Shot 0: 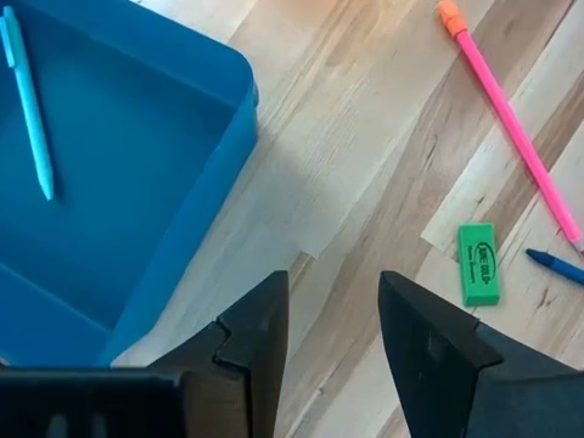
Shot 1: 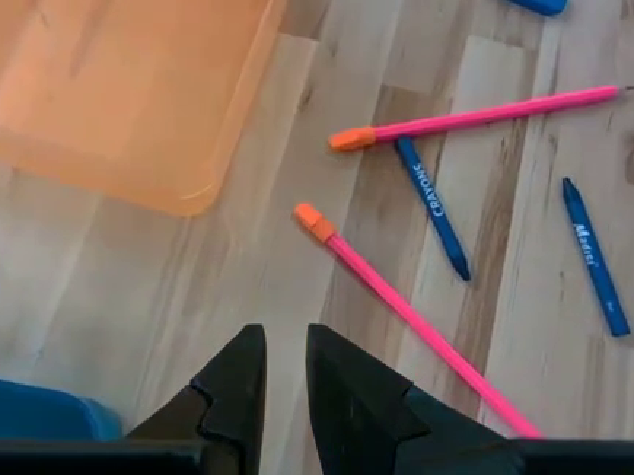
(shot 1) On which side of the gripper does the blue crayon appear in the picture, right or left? right
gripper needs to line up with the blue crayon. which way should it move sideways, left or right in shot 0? right
